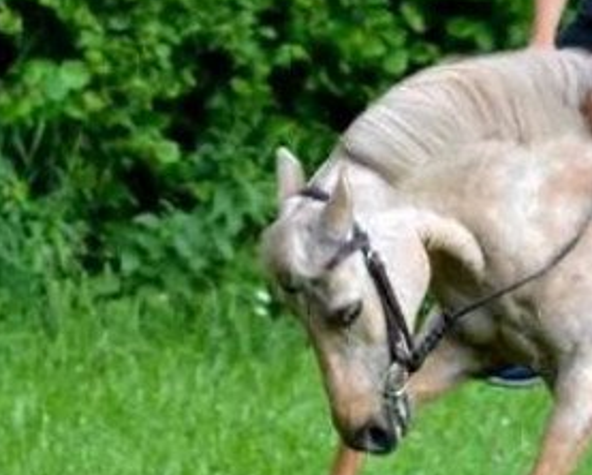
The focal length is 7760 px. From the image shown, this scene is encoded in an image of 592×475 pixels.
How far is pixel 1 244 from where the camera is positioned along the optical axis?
2597 centimetres

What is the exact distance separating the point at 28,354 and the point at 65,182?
7.10 ft

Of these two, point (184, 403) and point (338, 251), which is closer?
point (338, 251)

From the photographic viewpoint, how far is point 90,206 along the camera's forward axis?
88.9 ft

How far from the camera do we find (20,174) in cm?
2682

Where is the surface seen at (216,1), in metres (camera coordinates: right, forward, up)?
(-0.27, 26.88, 0.82)

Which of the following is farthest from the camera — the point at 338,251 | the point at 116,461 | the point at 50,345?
the point at 50,345

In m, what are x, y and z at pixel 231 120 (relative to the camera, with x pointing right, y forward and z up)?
(-0.23, 27.36, 0.41)

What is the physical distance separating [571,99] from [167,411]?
20.0 ft

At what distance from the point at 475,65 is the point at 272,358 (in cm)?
882

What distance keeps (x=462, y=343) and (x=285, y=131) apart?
401 inches

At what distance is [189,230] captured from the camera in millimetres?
26781

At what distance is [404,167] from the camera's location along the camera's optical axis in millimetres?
16560

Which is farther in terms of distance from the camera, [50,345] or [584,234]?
[50,345]

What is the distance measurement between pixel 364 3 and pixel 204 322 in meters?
1.75

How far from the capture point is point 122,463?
2105 cm

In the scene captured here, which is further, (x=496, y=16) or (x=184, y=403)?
(x=496, y=16)

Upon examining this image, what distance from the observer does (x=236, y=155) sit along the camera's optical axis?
27.1 meters

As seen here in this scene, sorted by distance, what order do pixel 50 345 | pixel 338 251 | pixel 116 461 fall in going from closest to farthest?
pixel 338 251
pixel 116 461
pixel 50 345

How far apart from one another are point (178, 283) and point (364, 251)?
34.3ft

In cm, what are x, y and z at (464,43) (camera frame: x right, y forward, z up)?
(61, 2804, 70)

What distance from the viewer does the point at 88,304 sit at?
25.9m

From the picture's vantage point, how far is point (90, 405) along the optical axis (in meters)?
23.0
